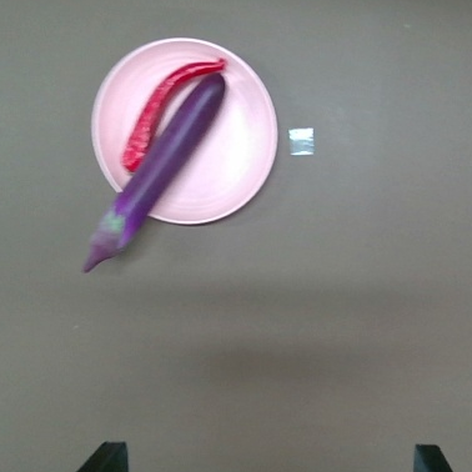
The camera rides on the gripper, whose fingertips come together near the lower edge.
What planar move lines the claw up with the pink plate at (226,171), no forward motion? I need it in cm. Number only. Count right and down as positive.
[-7.9, -14.2]
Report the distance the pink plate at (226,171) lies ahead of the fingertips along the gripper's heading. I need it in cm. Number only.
40.7
